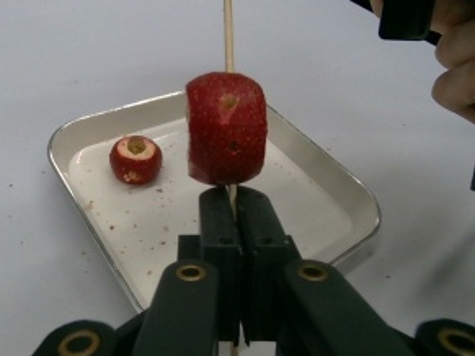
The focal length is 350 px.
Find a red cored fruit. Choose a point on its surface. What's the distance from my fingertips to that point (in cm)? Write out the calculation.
Where the fingertips would meet: pixel (226, 216), depth ≈ 11.2 cm
Red cored fruit: pixel (134, 152), depth ≈ 20.0 cm
Forward = object depth - fingertip depth = 20.0 - 11.2 = 8.8 cm
Right of the fingertips ≈ -4.4 cm
Down from the fingertips ≈ -3.1 cm
Distance = sqrt(forward^2 + right^2 + down^2) = sqrt(8.8^2 + (-4.4)^2 + (-3.1)^2) = 10.3 cm
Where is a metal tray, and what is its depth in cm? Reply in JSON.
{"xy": [137, 216], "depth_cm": 18.9}
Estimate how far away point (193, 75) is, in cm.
30.0
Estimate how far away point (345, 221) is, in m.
0.210
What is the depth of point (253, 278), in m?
0.075
